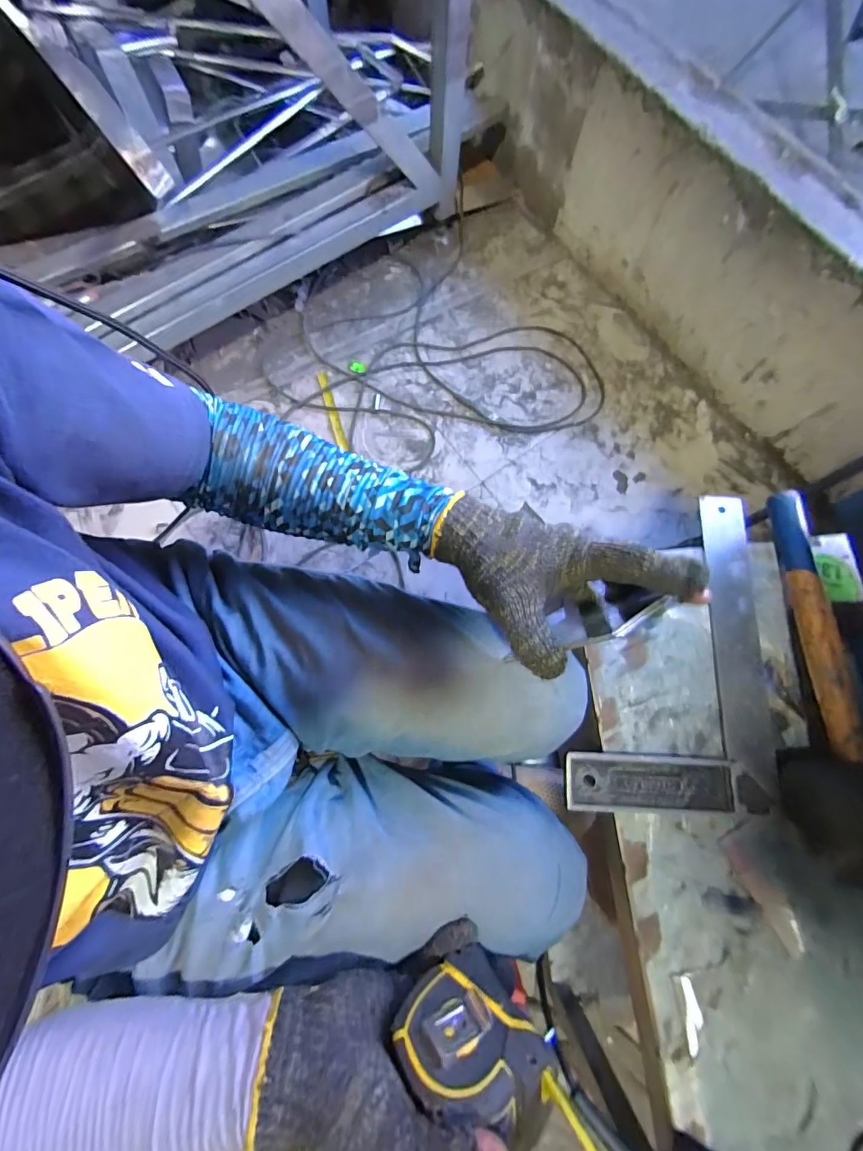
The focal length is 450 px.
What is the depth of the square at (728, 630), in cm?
42.7
